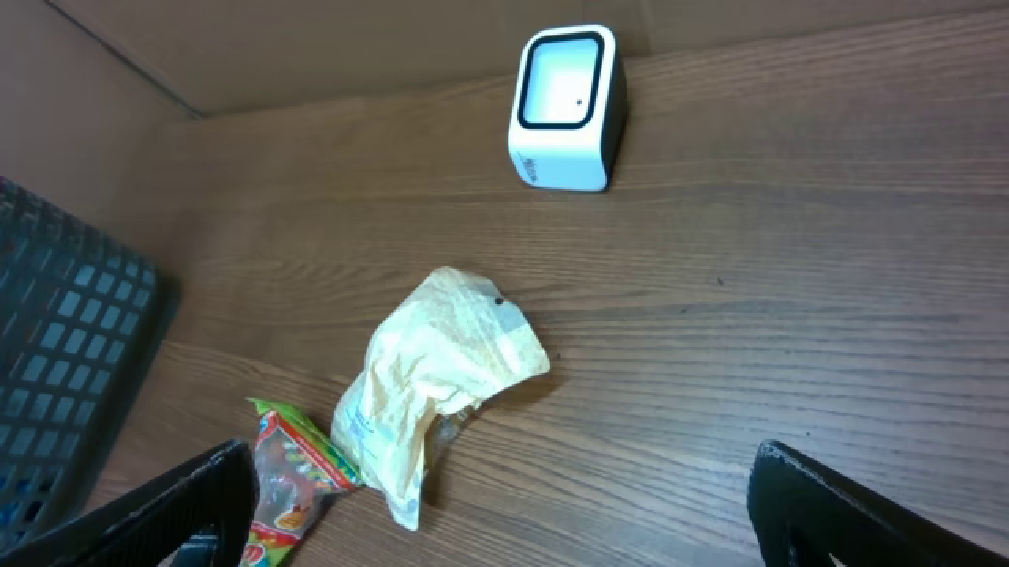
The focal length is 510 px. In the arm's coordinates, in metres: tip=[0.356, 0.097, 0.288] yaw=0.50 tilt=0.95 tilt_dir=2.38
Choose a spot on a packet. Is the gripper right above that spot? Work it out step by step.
Packet: pixel (453, 347)
Spot straight below the gripper: (677, 512)
Gap right in the image ≈ -0.144 m
Gap up in the image ≈ 0.118 m
Image right, in the arm's axes = (cos(yaw), sin(yaw)) = (cos(0.50), sin(0.50)) = (0.878, 0.479)
Image up, in the arm's axes = (-sin(yaw), cos(yaw)) = (-0.479, 0.878)
Move = gap right × image right + gap up × image up = -0.144 × (0.878, 0.479) + 0.118 × (-0.479, 0.878) = (-0.183, 0.035) m
Target = tip + move = (0.356, 0.097) + (-0.183, 0.035) = (0.173, 0.132) m
Distance to move = √((-0.183)² + 0.035²) = 0.186 m
Lined up (within 0.02 m)? 0.186 ≥ 0.02, so no
